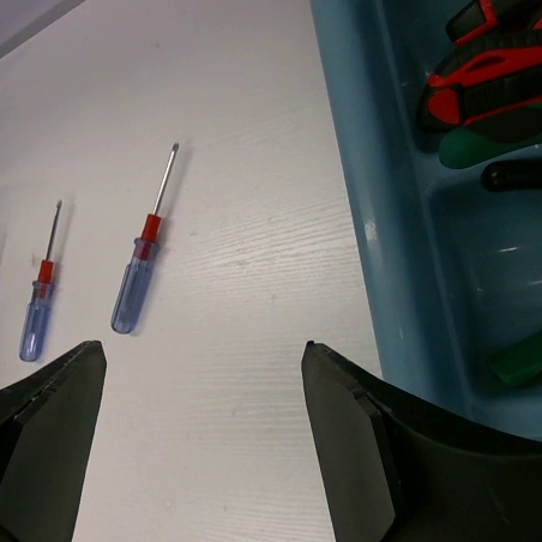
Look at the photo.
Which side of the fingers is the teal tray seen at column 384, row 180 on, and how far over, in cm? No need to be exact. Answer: right: 8
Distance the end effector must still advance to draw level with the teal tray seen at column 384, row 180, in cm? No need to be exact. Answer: 9
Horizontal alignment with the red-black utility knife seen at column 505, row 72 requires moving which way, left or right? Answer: right
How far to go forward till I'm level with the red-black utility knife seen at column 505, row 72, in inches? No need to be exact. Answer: 5
